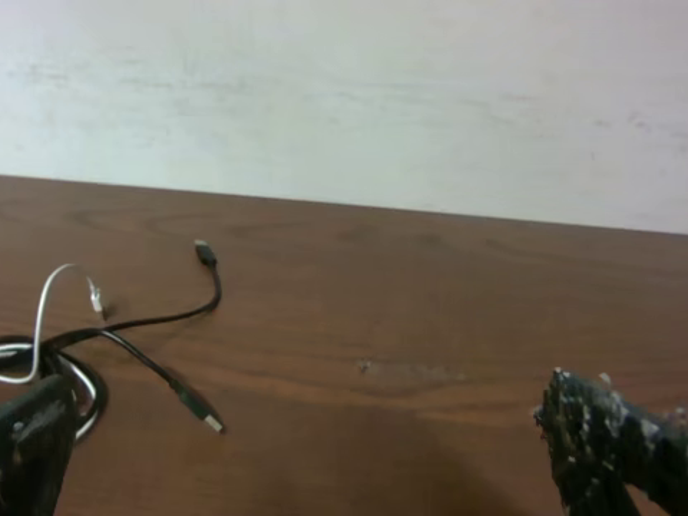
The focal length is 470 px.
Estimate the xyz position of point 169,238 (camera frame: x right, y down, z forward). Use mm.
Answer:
(-194, -21, 501)

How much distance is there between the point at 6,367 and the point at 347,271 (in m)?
0.301

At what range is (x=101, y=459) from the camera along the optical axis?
0.873ft

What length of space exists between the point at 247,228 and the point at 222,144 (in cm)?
13.0

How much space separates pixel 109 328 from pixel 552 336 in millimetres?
370

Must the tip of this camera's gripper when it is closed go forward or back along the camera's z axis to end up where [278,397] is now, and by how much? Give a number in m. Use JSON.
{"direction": "forward", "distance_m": 0.229}

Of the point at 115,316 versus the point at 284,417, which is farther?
the point at 115,316

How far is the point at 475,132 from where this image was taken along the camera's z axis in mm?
572

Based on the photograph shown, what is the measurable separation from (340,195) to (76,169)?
1.200 ft

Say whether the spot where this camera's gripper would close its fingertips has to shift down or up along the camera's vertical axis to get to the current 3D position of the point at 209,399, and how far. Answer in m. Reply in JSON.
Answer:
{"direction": "down", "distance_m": 0.064}

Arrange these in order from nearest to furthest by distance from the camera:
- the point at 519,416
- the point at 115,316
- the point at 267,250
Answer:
the point at 519,416, the point at 115,316, the point at 267,250

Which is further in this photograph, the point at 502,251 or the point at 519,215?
the point at 519,215

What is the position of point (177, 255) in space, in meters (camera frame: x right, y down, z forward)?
(-0.175, -0.002, 0.473)

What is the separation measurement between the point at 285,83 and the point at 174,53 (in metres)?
0.138

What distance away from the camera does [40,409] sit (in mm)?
78

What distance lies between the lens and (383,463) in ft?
0.944

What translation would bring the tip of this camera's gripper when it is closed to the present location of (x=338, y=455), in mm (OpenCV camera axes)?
(6, 88, 194)

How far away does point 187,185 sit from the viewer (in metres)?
0.615

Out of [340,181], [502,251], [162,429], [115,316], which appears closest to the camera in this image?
[162,429]

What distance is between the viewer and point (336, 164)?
1.955 feet

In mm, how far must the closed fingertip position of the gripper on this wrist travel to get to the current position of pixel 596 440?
53

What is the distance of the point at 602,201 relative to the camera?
61.0 cm

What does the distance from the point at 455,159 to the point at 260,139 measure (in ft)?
0.803

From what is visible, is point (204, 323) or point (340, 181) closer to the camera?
point (204, 323)

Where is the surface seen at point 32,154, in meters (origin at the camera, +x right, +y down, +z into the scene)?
(-0.430, -0.143, 0.599)

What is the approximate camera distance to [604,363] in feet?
1.277

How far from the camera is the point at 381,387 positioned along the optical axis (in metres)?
0.342
